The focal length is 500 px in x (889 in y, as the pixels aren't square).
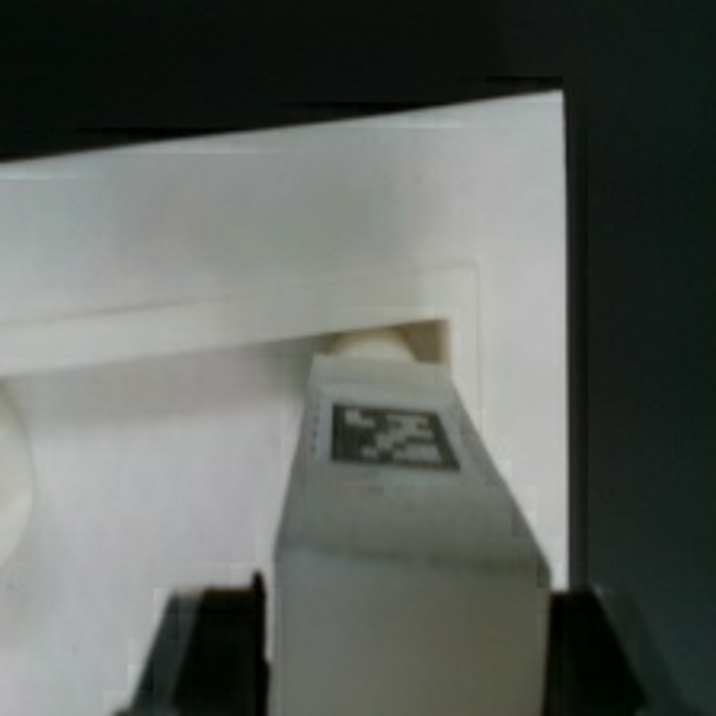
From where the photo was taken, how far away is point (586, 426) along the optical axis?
0.147 meters

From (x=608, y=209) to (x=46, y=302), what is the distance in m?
0.143

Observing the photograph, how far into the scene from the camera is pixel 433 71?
0.447ft

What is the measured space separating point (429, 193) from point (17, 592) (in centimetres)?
13.5

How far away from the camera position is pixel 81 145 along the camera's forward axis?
13.7cm

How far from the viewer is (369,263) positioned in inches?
4.47

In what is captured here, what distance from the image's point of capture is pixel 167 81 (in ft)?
0.444

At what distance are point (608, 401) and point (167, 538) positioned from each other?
0.425 ft

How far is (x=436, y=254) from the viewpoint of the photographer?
0.114 m

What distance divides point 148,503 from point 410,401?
0.287 ft

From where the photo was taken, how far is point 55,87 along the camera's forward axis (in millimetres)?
135

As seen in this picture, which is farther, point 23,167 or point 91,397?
point 91,397

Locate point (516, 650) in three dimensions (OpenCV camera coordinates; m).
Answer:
(0.018, 0.020, 0.061)

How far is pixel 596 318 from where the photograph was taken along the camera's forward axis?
0.144 m

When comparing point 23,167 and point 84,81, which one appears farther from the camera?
point 84,81

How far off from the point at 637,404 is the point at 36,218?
157mm

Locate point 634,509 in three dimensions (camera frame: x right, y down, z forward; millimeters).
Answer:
(80, 26, 150)

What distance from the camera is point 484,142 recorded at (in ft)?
0.366

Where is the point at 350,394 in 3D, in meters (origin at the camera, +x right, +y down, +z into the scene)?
(-0.003, 0.005, 0.097)

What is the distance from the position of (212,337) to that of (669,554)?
136mm
